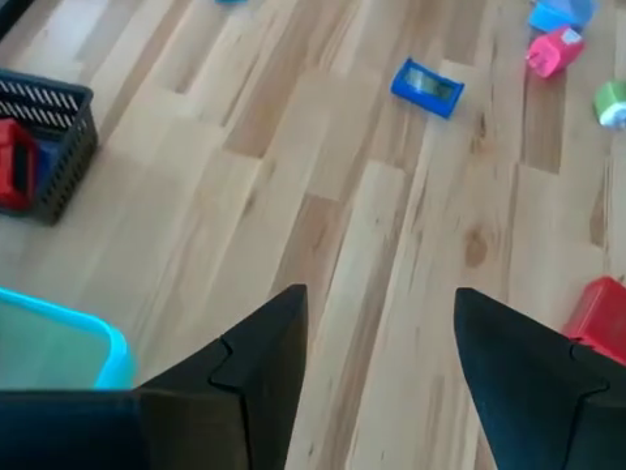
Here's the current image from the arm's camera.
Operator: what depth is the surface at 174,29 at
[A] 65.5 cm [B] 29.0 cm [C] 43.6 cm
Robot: C
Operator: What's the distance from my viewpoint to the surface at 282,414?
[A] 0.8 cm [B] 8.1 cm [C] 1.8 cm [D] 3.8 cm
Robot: B
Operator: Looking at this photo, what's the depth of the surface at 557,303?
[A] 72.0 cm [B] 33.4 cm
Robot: B
